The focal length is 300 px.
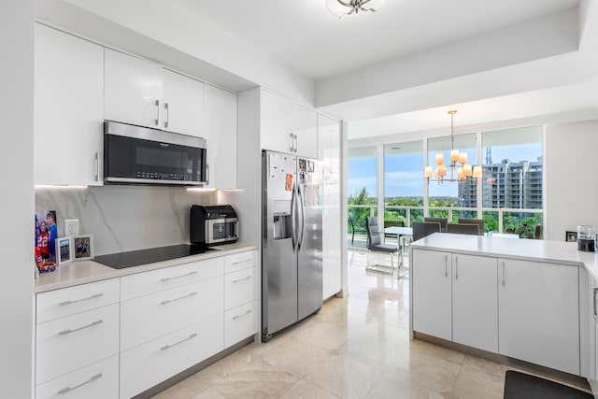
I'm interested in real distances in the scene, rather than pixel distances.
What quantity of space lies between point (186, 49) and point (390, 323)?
3125 millimetres

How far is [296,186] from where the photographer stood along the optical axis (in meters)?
3.13

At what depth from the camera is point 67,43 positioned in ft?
6.07

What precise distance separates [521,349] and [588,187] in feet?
12.9

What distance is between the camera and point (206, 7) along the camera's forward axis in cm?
214

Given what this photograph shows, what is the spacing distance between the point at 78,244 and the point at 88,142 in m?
0.71

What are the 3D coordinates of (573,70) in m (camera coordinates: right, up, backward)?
(2.24, 1.05, -2.45)

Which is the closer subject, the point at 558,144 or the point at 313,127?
the point at 313,127

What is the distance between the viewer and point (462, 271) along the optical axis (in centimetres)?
252

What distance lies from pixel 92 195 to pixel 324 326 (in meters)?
2.41

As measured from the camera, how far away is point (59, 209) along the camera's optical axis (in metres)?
2.07

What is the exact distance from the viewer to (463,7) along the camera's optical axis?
2.13 meters

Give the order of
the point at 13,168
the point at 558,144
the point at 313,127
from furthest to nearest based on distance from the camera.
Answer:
the point at 558,144
the point at 313,127
the point at 13,168

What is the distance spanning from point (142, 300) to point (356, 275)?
3.81 metres

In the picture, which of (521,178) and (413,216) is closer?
(521,178)

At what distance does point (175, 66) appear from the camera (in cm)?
238

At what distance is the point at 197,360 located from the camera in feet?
7.44

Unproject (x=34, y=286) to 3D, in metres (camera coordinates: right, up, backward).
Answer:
(-1.26, -0.41, -1.43)

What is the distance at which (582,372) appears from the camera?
207 centimetres

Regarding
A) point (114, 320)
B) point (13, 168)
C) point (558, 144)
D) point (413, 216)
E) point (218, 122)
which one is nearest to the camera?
point (13, 168)

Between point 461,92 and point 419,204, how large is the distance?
12.8 feet

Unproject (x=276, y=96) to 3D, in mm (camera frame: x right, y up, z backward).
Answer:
(-227, 1018, -2979)
